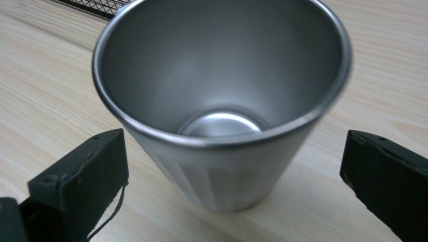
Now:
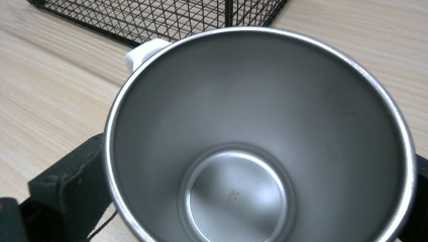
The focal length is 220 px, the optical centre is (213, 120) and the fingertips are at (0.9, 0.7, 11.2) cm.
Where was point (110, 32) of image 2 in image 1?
[107, 13]
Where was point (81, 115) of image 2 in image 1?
[80, 87]
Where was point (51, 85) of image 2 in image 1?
[52, 62]
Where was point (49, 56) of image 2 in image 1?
[49, 37]
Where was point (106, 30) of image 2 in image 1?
[103, 11]
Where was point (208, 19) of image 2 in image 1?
out of view
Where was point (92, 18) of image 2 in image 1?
[89, 1]
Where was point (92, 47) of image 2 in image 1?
[90, 28]
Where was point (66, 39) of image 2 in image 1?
[64, 21]
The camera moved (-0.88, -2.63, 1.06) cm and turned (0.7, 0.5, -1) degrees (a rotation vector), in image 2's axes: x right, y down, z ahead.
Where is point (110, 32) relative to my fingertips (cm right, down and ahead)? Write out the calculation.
In image 1: (107, 13)
Lens distortion: small
With the camera's turn undone = (107, 13) rotated by (-0.7, -0.5, 1) degrees = (107, 14)
Parallax in y = 14 - 32 = -18 px
Pixels from centre = 14 - 120 = -106 px
Depth = (focal length * move down - pixels from centre * move ahead) / parallax = (220 * (-2.63) - (-106) * 1.06) / (-18) = (-578.6 - (-112.36)) / (-18) = -466.24 / (-18) = 25.9 cm
Right of the camera ~ -12.2 cm
Down from the camera ~ -10.5 cm
Offset = (right, down, depth) - fingertips = (-12.2, -10.5, 25.9) - (0.9, 0.7, 11.2) = (-13.1, -11.2, 14.7) cm
If I closed now, would that point be between the fingertips? no
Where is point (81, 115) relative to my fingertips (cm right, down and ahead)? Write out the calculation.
In image 1: (80, 87)
Lens distortion: small
With the camera's turn undone = (80, 87) rotated by (-0.7, -0.5, 1) degrees = (78, 87)
Parallax in y = 87 - 115 = -28 px
Pixels from centre = 87 - 120 = -33 px
Depth = (focal length * move down - pixels from centre * move ahead) / parallax = (220 * (-2.63) - (-33) * 1.06) / (-28) = (-578.6 - (-34.98)) / (-28) = -543.62 / (-28) = 19.4 cm
Right of the camera ~ -11.8 cm
Down from the camera ~ -0.5 cm
Offset = (right, down, depth) - fingertips = (-11.8, -0.5, 19.4) - (0.9, 0.7, 11.2) = (-12.7, -1.2, 8.2) cm
If I closed now, would that point be between the fingertips? no
